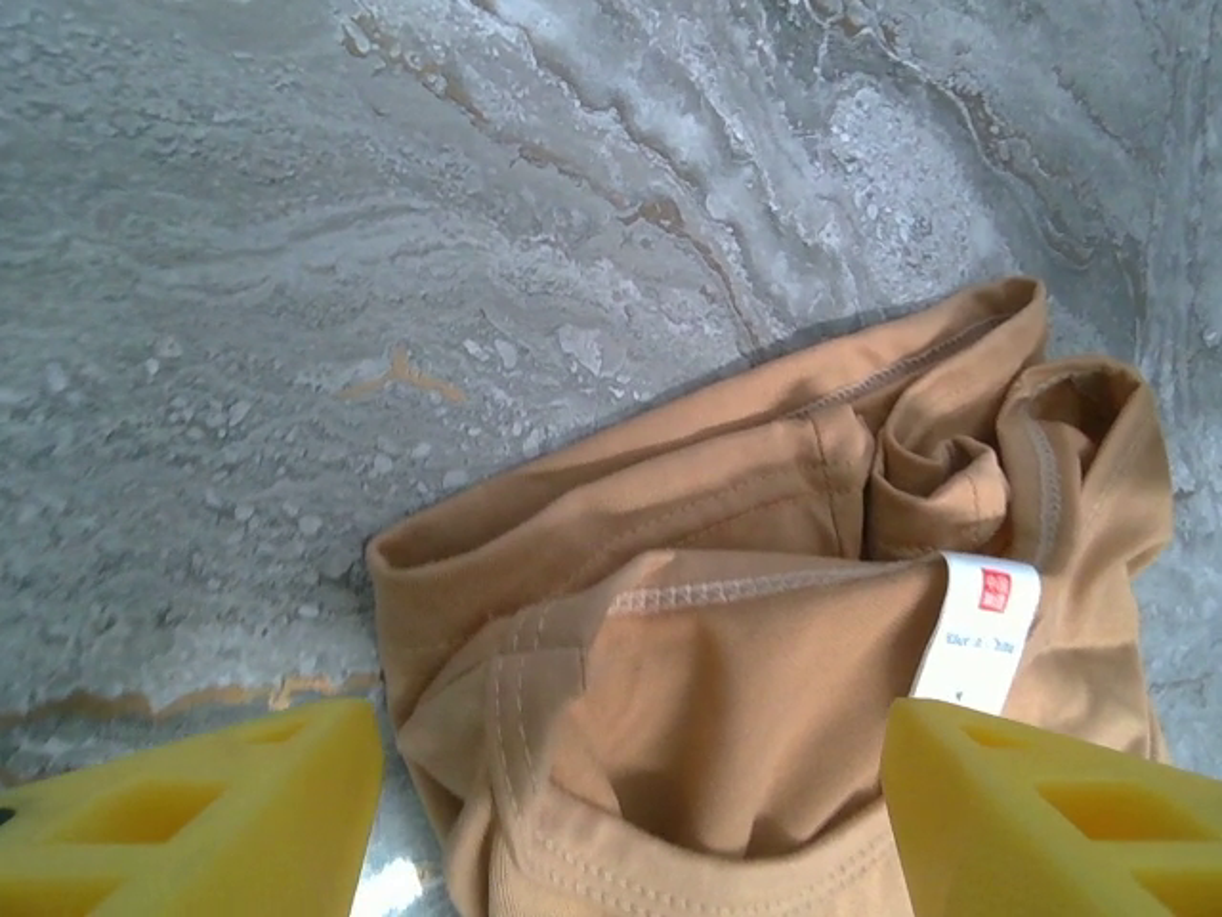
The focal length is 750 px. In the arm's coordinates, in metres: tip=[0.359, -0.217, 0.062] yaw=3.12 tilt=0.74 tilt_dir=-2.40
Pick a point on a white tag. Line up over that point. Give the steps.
White tag: at (978, 640)
Spot straight below the gripper: (573, 712)
Offset right in the picture ≈ 0.080 m
Offset up in the picture ≈ 0.003 m
Picture right, in the arm's axes = (cos(yaw), sin(yaw)) = (cos(3.12), sin(3.12)) = (-1.000, 0.022)
Picture up, in the arm's axes = (-sin(yaw), cos(yaw)) = (-0.022, -1.000)
Move = offset right * picture right + offset up * picture up = 0.080 * (-1.000, 0.022) + 0.003 * (-0.022, -1.000) = (-0.080, -0.001) m
Goal = tip + move = (0.359, -0.217) + (-0.080, -0.001) = (0.279, -0.218) m
Distance to move = sqrt((-0.080)^2 + (-0.001)^2) = 0.080 m
Lined up before moving (within 0.02 m)? 0.080 >= 0.02, so no
